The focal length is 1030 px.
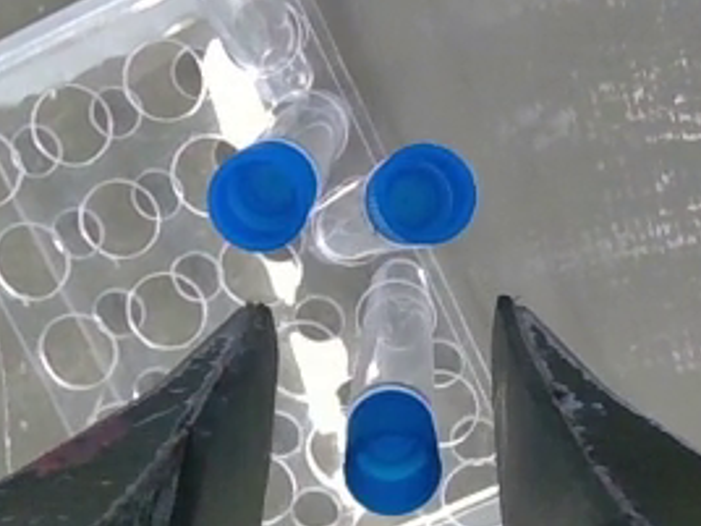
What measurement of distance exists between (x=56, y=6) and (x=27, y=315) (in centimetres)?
6.7

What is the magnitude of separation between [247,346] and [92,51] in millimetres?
114

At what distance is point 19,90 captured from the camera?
219 mm

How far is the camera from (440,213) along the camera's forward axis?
0.129 m

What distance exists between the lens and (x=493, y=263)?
21.9cm

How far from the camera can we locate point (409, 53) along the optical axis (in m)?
0.211

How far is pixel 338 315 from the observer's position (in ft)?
0.737

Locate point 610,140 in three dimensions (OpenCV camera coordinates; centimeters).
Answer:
(5.5, -2.6, 21.2)

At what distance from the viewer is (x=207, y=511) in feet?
0.309

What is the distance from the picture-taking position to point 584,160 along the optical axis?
0.699 ft

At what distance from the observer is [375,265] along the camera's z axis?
22.2 centimetres

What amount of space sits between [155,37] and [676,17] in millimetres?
108

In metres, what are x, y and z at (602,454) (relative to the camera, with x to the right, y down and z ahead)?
(0.023, 0.017, 0.092)

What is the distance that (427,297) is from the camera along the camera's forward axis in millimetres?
220

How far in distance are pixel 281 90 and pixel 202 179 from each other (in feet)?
0.084

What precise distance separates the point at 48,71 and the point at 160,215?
0.126ft

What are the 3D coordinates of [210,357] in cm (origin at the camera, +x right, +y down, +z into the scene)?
(-1.6, 1.1, 12.1)

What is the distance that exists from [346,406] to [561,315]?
0.051 meters
